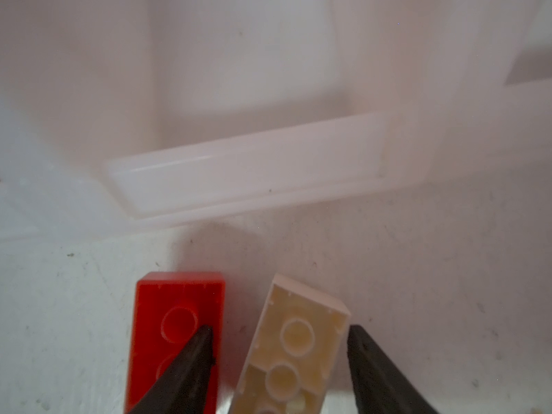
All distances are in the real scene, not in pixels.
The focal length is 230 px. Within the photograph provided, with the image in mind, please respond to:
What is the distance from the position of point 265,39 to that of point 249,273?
0.368 feet

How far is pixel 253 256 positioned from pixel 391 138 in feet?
0.251

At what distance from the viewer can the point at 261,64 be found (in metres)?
0.119

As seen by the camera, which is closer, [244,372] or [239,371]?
[244,372]

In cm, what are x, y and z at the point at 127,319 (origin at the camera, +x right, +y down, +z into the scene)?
(-7.3, 5.2, 11.4)

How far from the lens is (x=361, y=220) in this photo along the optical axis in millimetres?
113

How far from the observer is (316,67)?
4.62 inches

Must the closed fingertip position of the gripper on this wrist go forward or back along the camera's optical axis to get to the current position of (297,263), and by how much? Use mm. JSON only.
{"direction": "forward", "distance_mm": 18}

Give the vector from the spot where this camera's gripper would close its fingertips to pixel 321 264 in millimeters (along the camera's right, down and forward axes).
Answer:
(22, -24, 17)

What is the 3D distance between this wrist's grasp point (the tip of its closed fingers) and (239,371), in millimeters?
32

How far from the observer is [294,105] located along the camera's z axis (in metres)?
0.116

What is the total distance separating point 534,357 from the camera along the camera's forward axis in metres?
0.102

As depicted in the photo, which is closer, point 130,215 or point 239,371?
point 130,215

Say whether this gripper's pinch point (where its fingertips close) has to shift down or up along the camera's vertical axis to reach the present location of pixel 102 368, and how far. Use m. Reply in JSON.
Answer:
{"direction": "down", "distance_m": 0.023}

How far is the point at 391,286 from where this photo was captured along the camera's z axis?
0.109m

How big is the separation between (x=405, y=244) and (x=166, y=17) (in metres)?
0.164

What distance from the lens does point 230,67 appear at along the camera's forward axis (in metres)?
0.119

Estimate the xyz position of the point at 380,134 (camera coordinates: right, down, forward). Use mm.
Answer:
(32, -21, 71)

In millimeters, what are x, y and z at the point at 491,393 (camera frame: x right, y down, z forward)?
(95, 77, 102)

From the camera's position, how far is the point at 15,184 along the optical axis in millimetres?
70

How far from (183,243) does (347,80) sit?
113 millimetres

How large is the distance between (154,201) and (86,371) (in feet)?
0.320

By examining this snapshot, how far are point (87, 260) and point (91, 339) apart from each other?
3.6 centimetres

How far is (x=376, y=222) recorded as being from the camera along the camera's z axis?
4.41 inches
